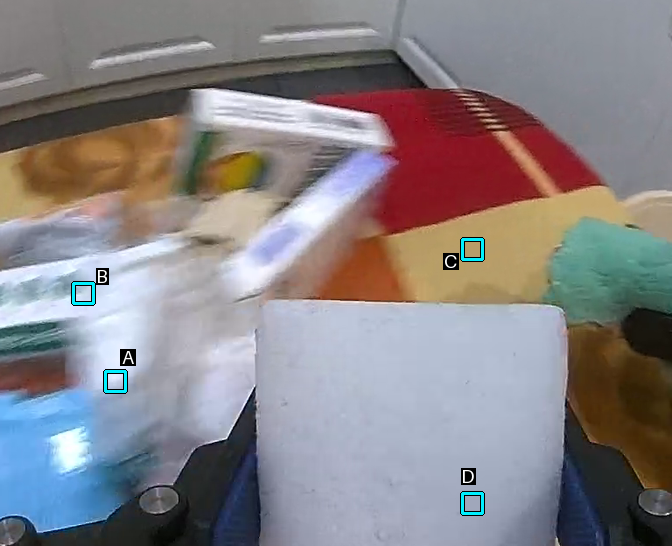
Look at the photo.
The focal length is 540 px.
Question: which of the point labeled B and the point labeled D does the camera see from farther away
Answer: the point labeled B

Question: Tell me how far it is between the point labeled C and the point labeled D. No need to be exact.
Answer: 23 cm

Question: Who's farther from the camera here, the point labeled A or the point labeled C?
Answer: the point labeled C

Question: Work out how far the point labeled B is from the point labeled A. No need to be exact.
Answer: 5 cm

